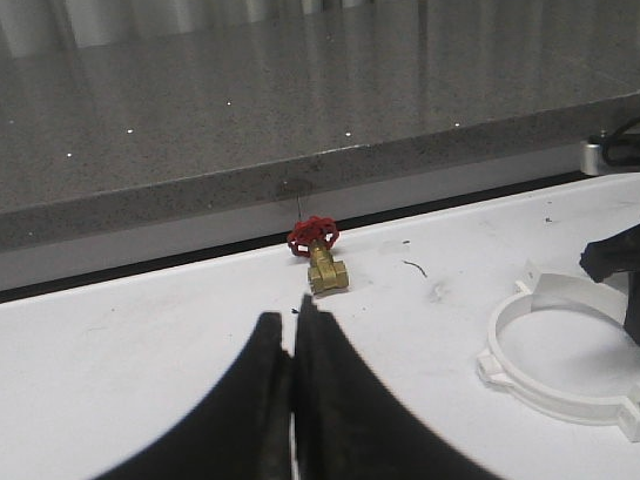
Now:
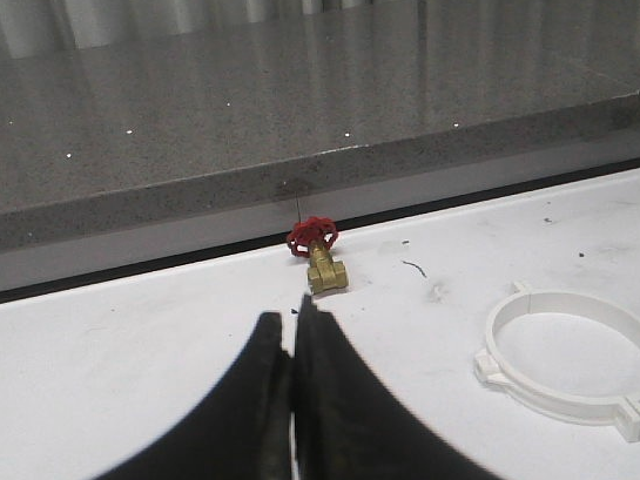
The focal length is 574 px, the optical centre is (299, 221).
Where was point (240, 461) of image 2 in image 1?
on the gripper
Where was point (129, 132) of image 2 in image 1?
[130, 131]
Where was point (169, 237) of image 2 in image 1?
[170, 237]
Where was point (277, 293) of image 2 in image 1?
[278, 293]
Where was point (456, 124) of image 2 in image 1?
[457, 124]
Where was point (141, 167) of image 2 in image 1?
[141, 166]
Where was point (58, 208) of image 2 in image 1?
[58, 207]
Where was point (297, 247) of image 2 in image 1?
[298, 246]
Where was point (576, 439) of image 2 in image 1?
[577, 439]
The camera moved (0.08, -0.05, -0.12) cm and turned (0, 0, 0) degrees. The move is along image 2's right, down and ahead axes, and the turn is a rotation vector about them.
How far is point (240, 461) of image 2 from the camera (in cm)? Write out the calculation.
Match in image 1: it moves with the camera, so can't triangulate
Depth ≈ 6.8 cm
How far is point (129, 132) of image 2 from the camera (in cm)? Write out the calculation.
Match in image 1: (130, 131)
Lens distortion: small
Without the rotation = (130, 131) rotated by (0, 0, 0) degrees = (130, 131)
Shift in x = 130 − 129 = 1 px, too small to triangulate
Depth ≈ 67.8 cm
